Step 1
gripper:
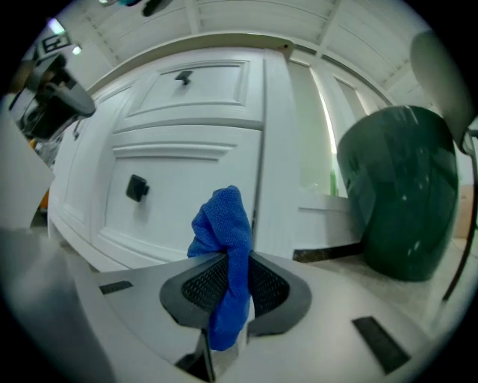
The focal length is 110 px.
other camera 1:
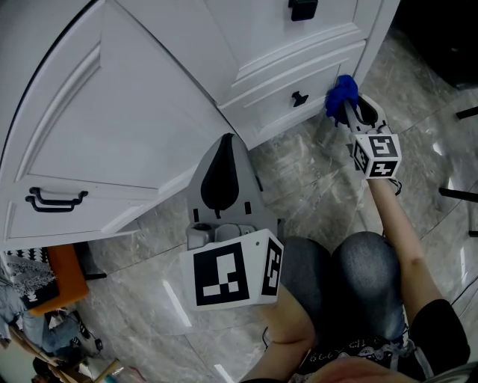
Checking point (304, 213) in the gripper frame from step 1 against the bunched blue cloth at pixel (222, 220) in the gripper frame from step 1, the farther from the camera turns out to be point (304, 213) in the gripper frame from step 1.
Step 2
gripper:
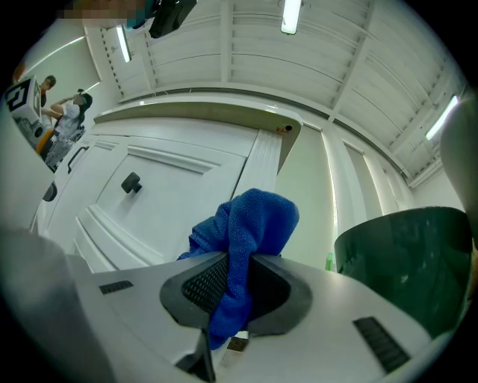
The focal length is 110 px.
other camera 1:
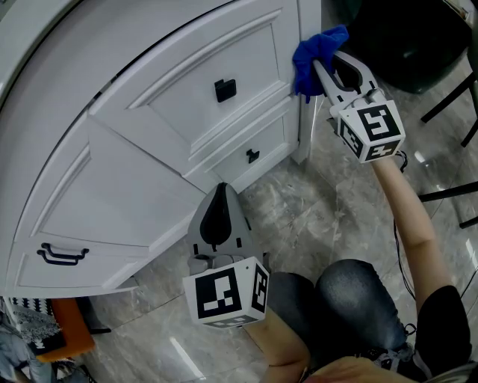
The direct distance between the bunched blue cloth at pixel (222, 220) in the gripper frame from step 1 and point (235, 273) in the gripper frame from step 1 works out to 5.2cm.
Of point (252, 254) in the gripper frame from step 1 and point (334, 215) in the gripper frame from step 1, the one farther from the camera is point (334, 215) in the gripper frame from step 1.
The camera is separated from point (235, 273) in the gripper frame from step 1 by 9.3cm.
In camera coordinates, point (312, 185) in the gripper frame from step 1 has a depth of 68.8cm.
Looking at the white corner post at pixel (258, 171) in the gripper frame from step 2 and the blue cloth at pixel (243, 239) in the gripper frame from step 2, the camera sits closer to the blue cloth.
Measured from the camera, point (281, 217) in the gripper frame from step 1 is 12.9cm away.
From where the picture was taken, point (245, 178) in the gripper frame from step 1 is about 13.3cm away.
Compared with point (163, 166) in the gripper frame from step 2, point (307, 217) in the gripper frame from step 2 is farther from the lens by 64.9cm.
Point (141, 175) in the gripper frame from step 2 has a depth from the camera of 15.7cm.
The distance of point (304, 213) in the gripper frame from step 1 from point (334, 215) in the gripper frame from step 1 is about 25.0cm.
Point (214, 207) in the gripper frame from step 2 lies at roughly 13.7cm from the camera.
